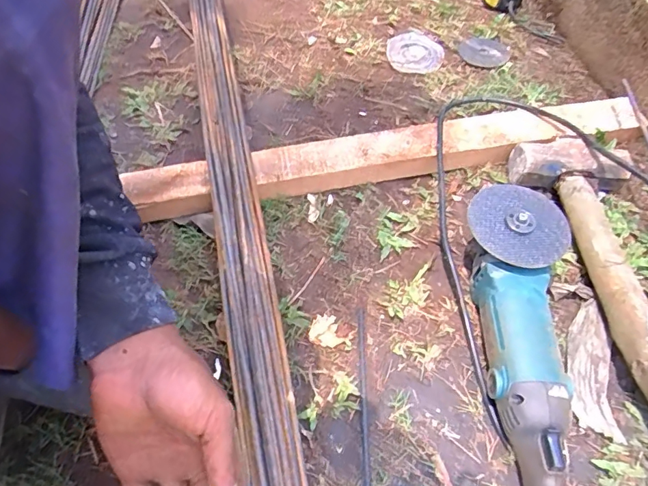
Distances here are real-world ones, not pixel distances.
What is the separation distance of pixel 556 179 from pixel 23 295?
54.5cm

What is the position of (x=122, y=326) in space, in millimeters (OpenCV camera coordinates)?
(-135, 56, 314)

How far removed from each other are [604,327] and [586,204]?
13.9 cm

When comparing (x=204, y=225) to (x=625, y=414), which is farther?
(x=204, y=225)

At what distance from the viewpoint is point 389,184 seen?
0.582m

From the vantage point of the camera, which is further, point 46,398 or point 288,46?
point 288,46

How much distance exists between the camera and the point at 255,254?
0.471 metres

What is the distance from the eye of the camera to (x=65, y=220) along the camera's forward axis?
0.696ft

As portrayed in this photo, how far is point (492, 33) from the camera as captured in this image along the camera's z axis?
0.740 metres

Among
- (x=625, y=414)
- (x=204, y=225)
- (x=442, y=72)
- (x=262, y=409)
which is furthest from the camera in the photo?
(x=442, y=72)

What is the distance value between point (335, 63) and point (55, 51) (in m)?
0.611

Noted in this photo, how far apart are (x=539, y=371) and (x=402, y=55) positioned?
20.64 inches

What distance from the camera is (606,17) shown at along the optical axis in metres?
0.639

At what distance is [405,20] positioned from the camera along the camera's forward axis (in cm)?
77.3

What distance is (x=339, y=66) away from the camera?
2.339 ft

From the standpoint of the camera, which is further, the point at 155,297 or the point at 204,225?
the point at 204,225

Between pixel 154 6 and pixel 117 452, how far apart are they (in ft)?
2.510

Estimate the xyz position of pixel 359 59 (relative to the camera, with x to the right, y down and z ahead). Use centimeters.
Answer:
(5.5, -28.6, 72.0)

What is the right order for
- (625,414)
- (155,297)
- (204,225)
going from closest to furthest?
(155,297) → (625,414) → (204,225)

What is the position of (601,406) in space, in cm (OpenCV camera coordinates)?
(26.2, 15.4, 43.5)

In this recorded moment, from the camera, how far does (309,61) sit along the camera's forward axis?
723 mm

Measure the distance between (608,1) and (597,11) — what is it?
0.074 ft

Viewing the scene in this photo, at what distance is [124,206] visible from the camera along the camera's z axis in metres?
0.354
